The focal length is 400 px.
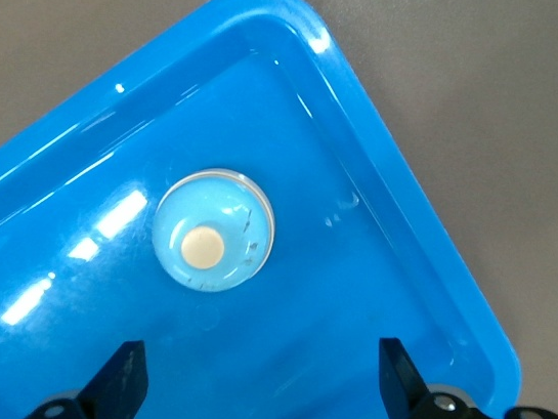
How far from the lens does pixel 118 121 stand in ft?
0.652

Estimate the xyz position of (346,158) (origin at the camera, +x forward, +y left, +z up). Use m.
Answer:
(0.214, -0.037, 0.028)

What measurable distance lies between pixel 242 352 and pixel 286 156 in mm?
119

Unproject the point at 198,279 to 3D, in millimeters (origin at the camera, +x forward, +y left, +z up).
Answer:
(190, 38, -33)

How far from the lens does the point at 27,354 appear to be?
0.240m

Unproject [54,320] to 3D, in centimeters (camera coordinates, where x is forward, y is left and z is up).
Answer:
(23.6, 13.2, -6.5)

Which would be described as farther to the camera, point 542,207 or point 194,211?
point 542,207

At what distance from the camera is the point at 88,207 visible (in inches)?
8.78

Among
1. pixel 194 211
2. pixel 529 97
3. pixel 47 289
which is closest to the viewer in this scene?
pixel 194 211

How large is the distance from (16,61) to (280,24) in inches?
5.66

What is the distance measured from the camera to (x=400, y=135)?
0.216 metres

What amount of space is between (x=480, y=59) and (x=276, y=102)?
0.112m

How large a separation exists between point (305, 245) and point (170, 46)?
0.404ft

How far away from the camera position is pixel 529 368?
0.242 meters

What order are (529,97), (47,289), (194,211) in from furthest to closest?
(47,289), (529,97), (194,211)

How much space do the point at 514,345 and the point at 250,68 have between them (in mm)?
227

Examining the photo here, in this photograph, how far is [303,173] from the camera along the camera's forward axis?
21.8 cm

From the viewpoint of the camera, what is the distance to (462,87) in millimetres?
211

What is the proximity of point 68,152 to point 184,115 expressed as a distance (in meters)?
0.061

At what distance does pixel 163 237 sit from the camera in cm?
18.8

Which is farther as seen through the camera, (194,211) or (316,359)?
(316,359)

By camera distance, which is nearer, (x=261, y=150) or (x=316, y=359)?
(x=261, y=150)

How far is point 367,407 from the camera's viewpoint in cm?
24.3
